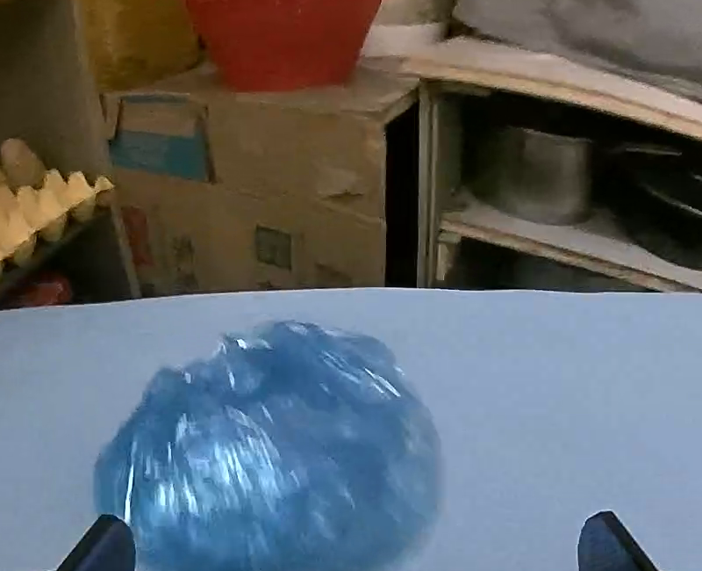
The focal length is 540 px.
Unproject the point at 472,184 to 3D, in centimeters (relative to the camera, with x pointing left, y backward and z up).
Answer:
(-15.7, -68.9, 13.5)

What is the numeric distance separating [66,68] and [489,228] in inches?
20.89

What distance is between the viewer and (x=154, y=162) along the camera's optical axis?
574 mm

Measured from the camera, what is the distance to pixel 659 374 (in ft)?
0.739

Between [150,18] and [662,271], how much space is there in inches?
28.60

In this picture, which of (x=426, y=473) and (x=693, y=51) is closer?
(x=426, y=473)

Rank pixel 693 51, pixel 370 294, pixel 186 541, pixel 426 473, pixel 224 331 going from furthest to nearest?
pixel 693 51
pixel 370 294
pixel 224 331
pixel 426 473
pixel 186 541

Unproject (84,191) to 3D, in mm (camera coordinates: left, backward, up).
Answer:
(302, -565, 116)

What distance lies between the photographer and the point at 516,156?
628 millimetres

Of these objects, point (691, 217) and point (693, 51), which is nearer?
point (693, 51)

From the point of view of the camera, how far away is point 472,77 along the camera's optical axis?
20.19 inches

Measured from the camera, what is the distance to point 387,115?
49.2 cm

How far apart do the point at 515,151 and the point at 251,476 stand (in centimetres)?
57.6

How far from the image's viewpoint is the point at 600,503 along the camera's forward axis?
173mm

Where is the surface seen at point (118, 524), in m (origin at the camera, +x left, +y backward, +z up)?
(0.047, -0.093, -0.046)

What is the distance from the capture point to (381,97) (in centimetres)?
51.8

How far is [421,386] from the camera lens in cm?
22.4

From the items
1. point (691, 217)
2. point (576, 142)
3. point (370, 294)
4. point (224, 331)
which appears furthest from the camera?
point (576, 142)

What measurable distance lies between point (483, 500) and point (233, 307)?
15.4 cm

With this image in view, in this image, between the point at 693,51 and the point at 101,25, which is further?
the point at 101,25

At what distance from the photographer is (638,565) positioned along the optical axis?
0.250 feet

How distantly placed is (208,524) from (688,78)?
63.2cm

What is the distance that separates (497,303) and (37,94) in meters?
0.596
